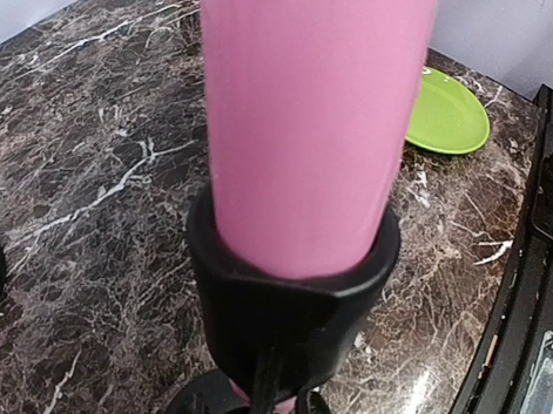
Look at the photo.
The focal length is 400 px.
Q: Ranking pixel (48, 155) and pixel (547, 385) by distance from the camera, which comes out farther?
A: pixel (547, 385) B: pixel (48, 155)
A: B: pixel (48, 155)
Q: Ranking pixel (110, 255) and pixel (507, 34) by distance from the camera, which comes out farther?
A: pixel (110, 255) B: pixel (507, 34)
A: B: pixel (507, 34)
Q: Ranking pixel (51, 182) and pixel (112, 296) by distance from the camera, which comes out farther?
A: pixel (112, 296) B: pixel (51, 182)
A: B: pixel (51, 182)
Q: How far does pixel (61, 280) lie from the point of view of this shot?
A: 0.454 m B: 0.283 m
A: B: 0.283 m
